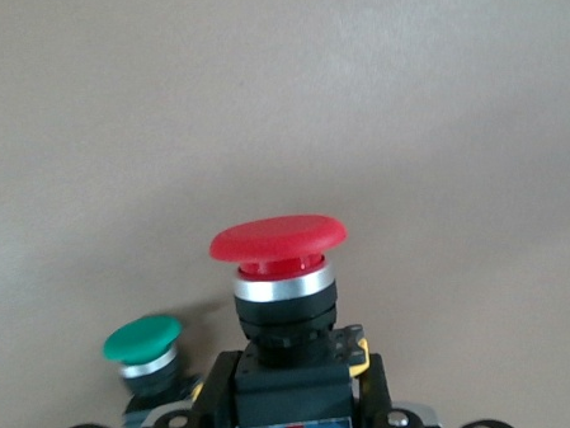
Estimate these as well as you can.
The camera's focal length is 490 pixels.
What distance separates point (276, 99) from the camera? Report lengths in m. Approximately 0.254m.
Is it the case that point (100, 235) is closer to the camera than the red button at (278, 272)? no
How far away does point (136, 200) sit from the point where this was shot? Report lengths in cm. Close to 26.9cm.
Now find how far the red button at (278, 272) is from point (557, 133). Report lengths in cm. Approximately 19.0cm.
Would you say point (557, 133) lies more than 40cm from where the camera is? no
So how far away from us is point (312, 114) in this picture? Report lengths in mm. I'd estimate 254mm.
